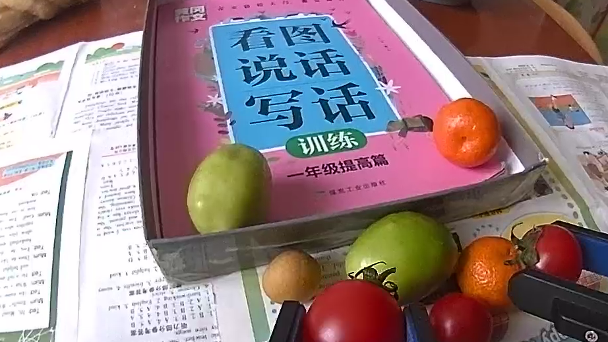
Input: The red tomato at (353,324) stays where it is. Does the orange at (466,131) need to be moved left or right to reach it?
Output: Left.
Input: Check this for me: is the green fruit at (228,193) narrower than 50 mm? Yes or no?
Output: Yes.
Input: Compared with the orange at (466,131), which side is the green fruit at (228,193) on in the image, left or right?
Output: Left.
Input: The red tomato at (353,324) is fixed in place. Closer to the camera or farther from it: which way does the green fruit at (228,193) have to go to reach it?
Output: Closer.
